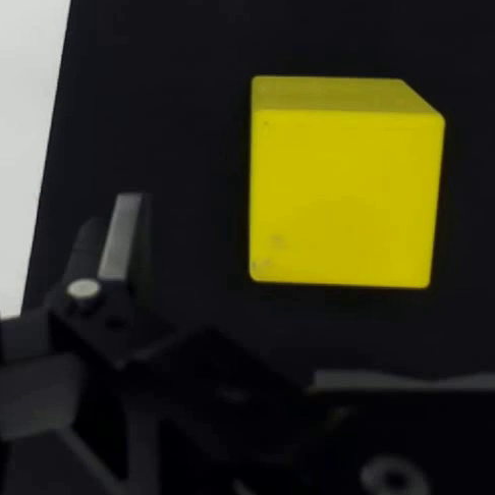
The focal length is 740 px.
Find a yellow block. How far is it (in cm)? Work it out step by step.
Location: (348, 133)
Edge pixels: (250, 179), (438, 184)
Apparent span = √((438 - 250)² + (184 - 179)²) = 188 px
Actual span ≈ 5.0 cm
Depth = focal length × actual span / apparent span = 740 × 5.0 / 188 = 19.7 cm
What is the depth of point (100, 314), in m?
0.114
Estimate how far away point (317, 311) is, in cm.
26.8
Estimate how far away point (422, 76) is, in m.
0.245
